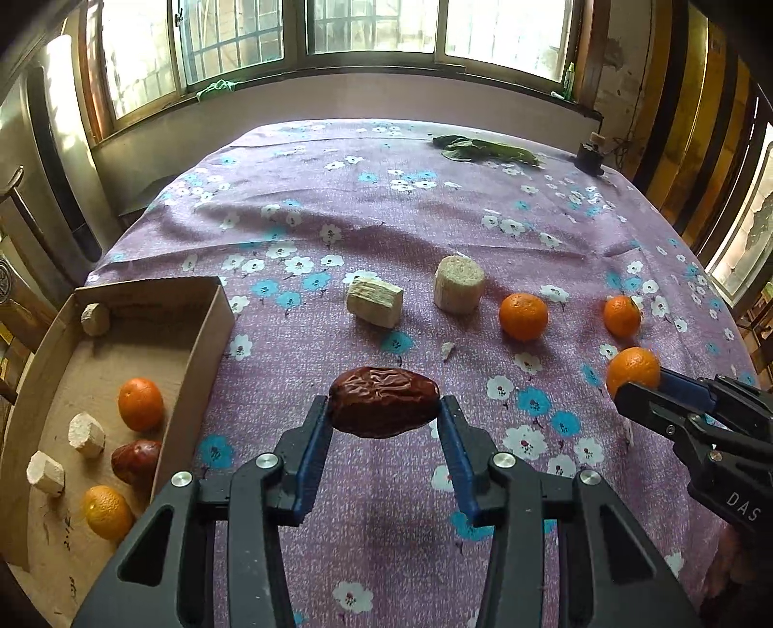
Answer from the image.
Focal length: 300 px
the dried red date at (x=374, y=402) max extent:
0.041 m
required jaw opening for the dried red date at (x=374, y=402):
0.027 m
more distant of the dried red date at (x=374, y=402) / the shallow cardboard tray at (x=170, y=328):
the shallow cardboard tray
